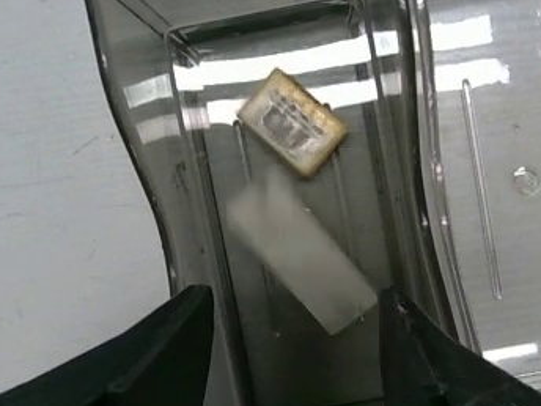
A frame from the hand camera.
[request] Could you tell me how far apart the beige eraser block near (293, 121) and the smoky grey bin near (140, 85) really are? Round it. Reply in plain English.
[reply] roughly 0.05 m
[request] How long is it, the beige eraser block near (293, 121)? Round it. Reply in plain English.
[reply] 0.03 m end to end.
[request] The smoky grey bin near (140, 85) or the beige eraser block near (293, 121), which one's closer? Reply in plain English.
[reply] The smoky grey bin is nearer.
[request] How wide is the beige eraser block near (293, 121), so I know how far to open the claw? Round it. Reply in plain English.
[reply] My estimate is 0.02 m.
